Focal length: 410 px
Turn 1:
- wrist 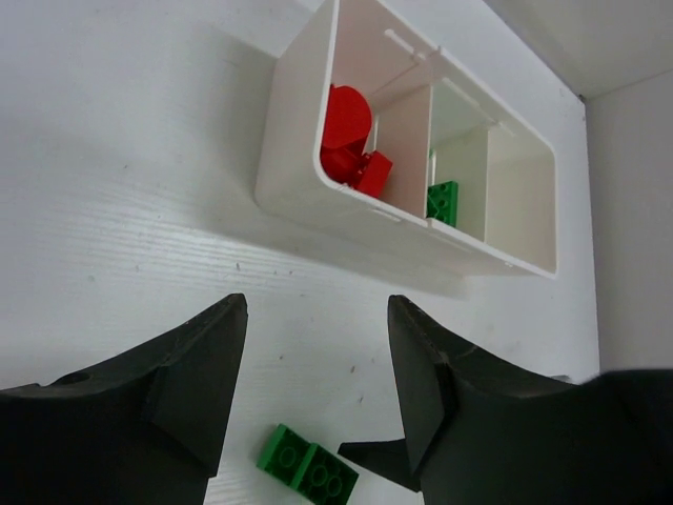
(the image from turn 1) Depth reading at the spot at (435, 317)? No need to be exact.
42 centimetres
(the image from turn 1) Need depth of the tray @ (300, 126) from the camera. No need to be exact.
24 centimetres
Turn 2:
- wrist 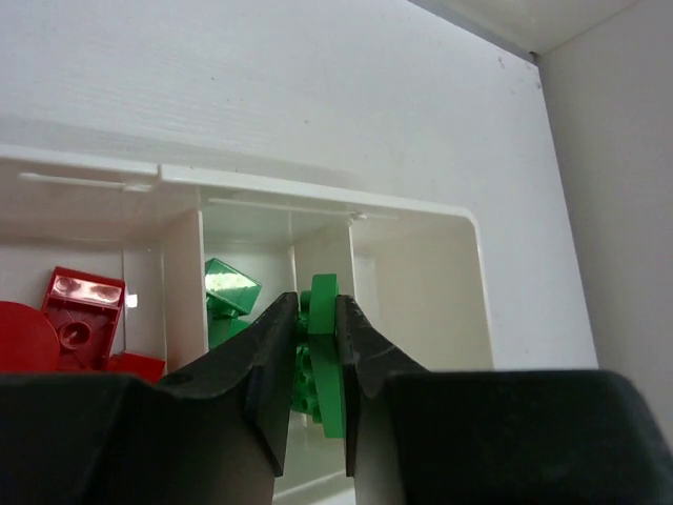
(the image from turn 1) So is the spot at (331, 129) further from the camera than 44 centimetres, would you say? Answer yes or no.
No
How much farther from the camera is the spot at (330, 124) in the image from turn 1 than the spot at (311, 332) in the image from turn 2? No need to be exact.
14 centimetres
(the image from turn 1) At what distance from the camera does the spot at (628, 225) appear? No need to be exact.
72 centimetres
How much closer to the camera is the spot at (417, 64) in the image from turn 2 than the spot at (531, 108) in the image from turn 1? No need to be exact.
20 centimetres
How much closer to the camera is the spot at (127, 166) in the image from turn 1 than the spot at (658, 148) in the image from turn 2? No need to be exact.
28 centimetres
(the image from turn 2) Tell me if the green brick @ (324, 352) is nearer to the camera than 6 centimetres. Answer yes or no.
No
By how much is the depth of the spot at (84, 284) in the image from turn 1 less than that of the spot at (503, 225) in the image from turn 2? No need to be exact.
24 centimetres
